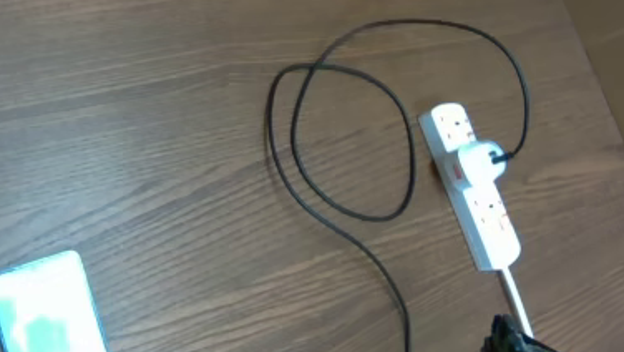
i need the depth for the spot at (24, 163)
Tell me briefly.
Looks like 0.438 meters.

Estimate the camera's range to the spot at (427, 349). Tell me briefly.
It's about 0.633 meters away.

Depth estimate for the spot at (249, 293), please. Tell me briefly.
Depth: 0.529 meters.

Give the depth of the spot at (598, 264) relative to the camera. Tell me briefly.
Estimated at 0.839 meters.

